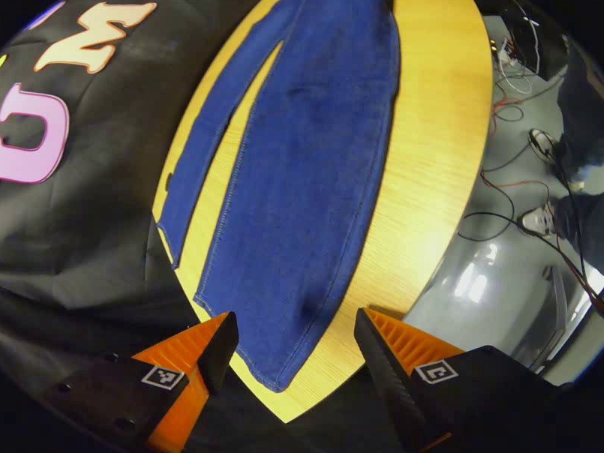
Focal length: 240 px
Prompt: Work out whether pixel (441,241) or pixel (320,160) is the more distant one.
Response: pixel (320,160)

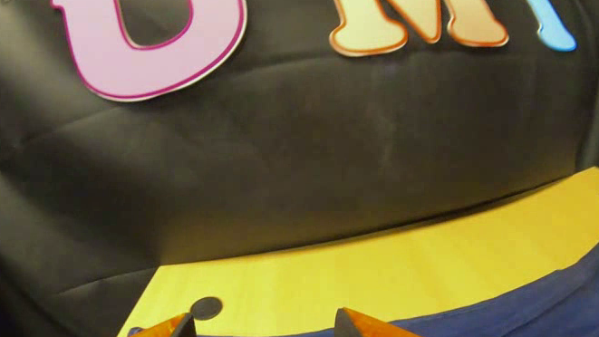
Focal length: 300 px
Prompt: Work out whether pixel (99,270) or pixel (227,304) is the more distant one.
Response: pixel (99,270)

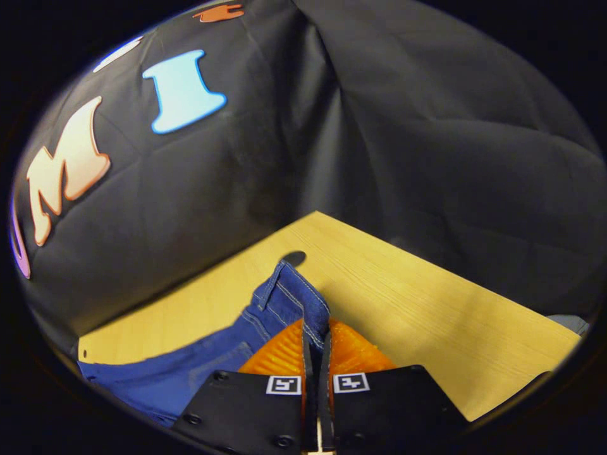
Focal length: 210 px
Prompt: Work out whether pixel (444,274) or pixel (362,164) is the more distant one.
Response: pixel (362,164)

